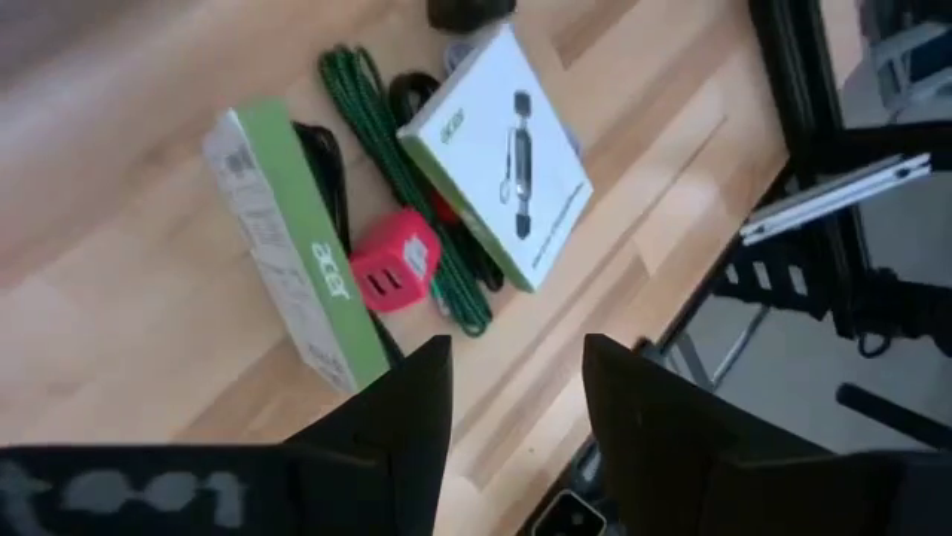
- fingertips to the pale green flat box near (290, 246), forward component along the approach axis only?
- 2.3 inches
- What planar move lines the claw up with the pale green flat box near (290, 246), no forward motion?
- 2.9 inches to the left, then 0.3 inches up
